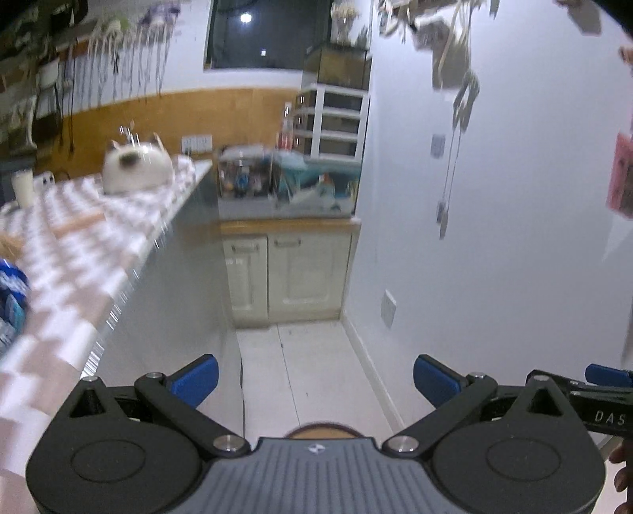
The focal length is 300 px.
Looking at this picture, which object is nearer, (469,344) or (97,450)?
(97,450)

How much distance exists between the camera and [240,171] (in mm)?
1156

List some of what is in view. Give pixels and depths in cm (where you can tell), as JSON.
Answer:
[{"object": "checked cloth", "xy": [79, 253], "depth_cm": 26.6}, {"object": "white cat-shaped pot", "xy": [136, 166], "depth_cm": 49.5}, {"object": "pale cup", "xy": [23, 188]}, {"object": "cream cabinet", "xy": [286, 272], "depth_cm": 121.2}, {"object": "plain white wall", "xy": [494, 237], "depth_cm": 50.2}, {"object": "clear tank", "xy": [285, 182]}]

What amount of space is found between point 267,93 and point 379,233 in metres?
1.009

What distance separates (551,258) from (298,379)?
940 millimetres

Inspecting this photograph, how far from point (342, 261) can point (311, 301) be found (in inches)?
8.96

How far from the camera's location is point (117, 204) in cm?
43.1

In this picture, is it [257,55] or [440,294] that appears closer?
[440,294]

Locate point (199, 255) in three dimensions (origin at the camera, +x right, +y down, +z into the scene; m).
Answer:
(-0.234, -0.067, 0.561)

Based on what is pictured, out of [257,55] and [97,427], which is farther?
[257,55]

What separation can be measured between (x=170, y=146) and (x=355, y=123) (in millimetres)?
972

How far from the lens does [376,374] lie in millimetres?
1057

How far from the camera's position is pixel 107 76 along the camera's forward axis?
3.184ft

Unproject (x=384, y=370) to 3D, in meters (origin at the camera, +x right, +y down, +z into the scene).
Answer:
(0.241, 0.289, 1.003)

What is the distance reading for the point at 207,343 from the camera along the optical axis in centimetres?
55.4

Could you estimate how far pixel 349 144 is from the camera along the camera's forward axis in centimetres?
102.9

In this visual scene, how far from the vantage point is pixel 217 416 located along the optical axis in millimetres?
545

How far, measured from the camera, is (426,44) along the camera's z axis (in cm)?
51.1
